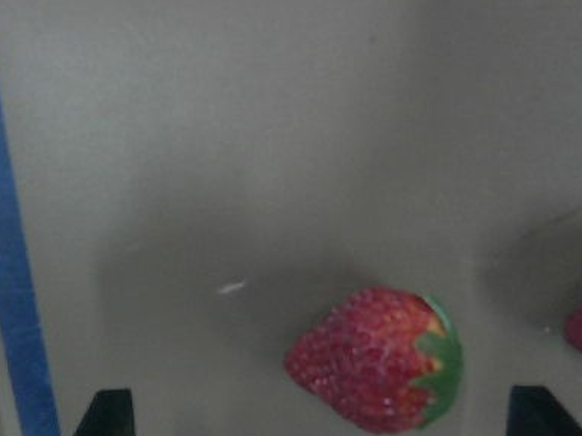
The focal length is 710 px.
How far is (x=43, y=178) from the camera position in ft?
0.500

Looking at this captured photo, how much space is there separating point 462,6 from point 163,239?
0.080 metres

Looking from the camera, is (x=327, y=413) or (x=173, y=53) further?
(x=327, y=413)

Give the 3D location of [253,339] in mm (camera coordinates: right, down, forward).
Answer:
(-9, 29, 168)

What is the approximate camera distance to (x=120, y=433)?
130 mm

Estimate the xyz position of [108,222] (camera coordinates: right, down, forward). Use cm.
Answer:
(-4.0, 0.1, 15.6)

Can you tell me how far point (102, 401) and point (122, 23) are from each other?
0.076 meters

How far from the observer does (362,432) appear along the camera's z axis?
0.178 metres

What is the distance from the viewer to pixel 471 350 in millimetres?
172

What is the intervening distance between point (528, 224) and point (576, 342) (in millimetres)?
30

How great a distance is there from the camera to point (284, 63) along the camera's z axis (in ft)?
0.487

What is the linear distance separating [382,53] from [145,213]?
0.200ft

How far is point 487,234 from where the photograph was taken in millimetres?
163

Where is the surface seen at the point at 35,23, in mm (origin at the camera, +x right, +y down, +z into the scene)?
(-51, -39, 143)

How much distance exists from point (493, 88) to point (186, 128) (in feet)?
0.214

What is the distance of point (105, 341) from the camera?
16.5cm

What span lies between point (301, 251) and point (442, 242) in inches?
1.27

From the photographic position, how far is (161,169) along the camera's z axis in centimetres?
15.4

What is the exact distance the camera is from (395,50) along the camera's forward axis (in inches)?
5.87

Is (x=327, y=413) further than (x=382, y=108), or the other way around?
(x=327, y=413)

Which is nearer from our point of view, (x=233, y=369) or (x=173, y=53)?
(x=173, y=53)
